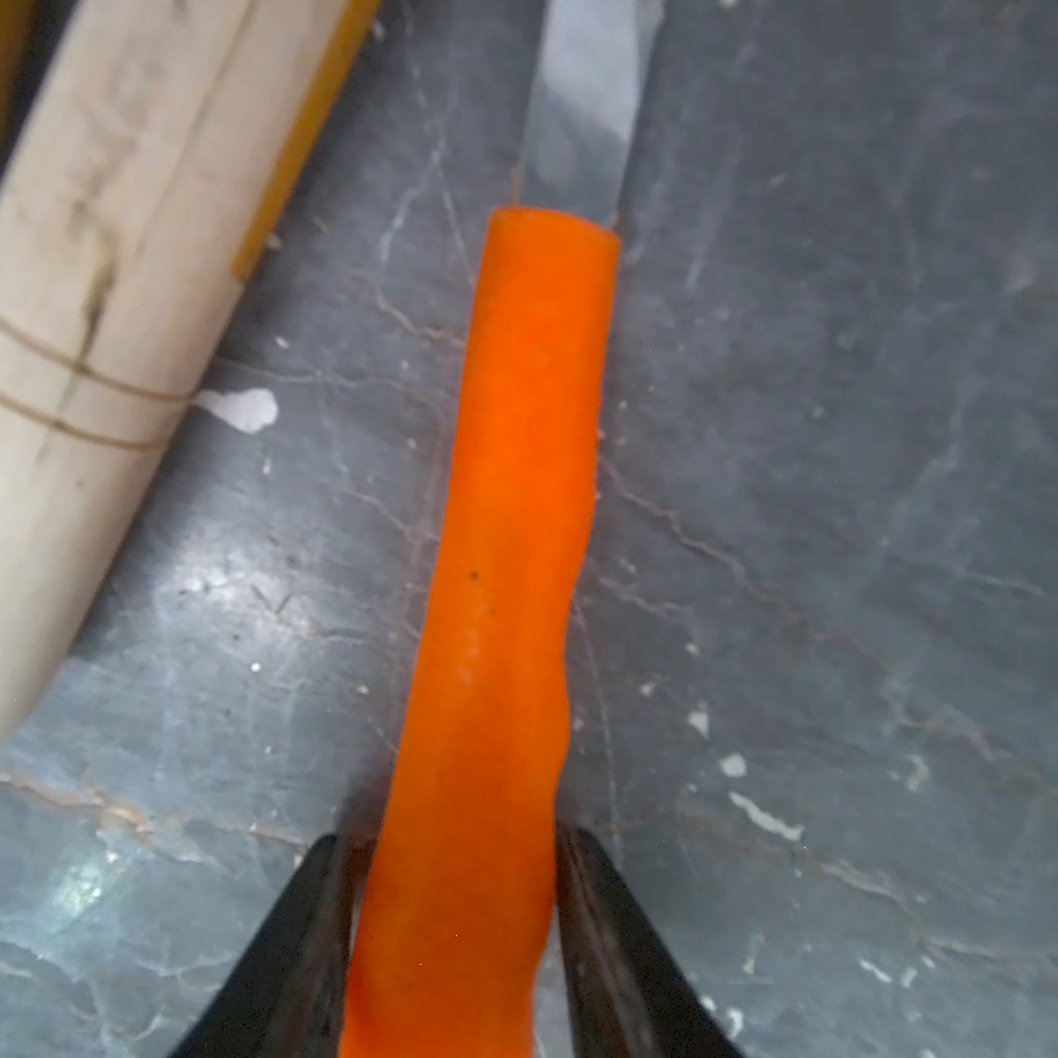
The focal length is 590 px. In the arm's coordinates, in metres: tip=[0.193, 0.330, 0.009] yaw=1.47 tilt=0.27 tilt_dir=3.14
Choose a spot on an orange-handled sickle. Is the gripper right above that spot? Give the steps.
Orange-handled sickle: pixel (428, 994)
Spot straight below the gripper: (461, 866)
Gap right in the image ≈ -0.003 m
Gap up in the image ≈ -0.005 m
Image right, in the arm's axes = (cos(yaw), sin(yaw)) = (cos(1.47), sin(1.47)) = (0.101, 0.995)
Image up, in the arm's axes = (-sin(yaw), cos(yaw)) = (-0.995, 0.101)
Move = gap right × image right + gap up × image up = -0.003 × (0.101, 0.995) + (-0.005) × (-0.995, 0.101) = (0.005, -0.003) m
Target = tip + move = (0.193, 0.330) + (0.005, -0.003) = (0.198, 0.327) m
Distance to move = √(0.005² + (-0.003)²) = 0.006 m
Lined up (within 0.02 m)? 0.006 < 0.02, so yes
